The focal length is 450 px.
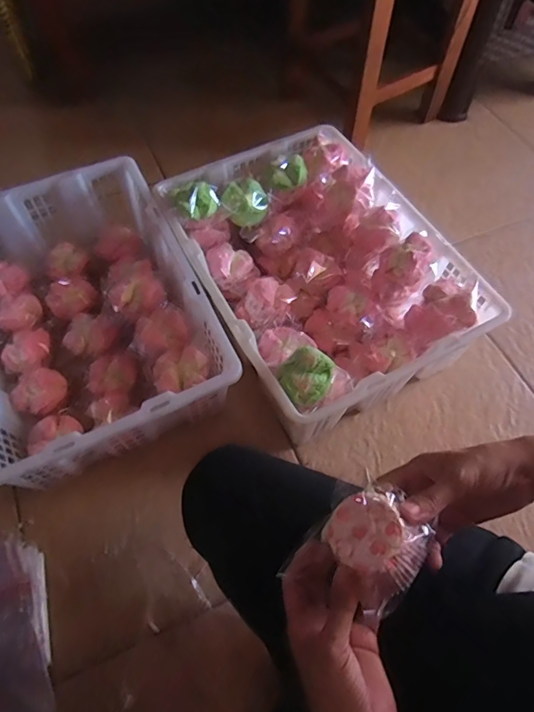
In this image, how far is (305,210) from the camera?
0.82 metres

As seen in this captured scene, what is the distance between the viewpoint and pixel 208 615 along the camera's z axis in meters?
0.58

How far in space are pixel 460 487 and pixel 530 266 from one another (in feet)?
2.25

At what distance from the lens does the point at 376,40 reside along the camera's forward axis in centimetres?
86.7

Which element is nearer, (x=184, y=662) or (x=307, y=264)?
(x=184, y=662)

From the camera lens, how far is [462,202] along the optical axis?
0.95 meters

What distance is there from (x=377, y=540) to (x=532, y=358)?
1.978ft

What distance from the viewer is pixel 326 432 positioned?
70.3 centimetres

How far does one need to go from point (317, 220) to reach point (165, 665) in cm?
70.5

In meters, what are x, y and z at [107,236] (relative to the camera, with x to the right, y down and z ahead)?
(-0.299, -0.223, 0.846)

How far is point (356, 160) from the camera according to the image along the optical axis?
77.5 centimetres

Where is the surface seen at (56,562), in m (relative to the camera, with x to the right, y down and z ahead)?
(-0.283, 0.278, 0.607)

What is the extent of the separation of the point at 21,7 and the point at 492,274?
1.05 metres

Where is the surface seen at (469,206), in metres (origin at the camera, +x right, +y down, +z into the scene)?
(0.423, -0.311, 0.944)

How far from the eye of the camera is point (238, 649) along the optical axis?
1.859 ft

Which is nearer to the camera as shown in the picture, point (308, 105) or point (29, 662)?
point (29, 662)

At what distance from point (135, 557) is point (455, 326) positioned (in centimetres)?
54.5

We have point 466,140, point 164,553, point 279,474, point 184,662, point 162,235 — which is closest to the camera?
point 279,474

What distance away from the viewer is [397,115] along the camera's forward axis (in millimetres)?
1109

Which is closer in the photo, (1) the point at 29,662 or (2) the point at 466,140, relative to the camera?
(1) the point at 29,662

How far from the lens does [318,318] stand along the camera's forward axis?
0.74 metres

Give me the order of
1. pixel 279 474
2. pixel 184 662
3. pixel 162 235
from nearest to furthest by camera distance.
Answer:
pixel 279 474 < pixel 184 662 < pixel 162 235

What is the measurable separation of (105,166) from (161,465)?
517 mm
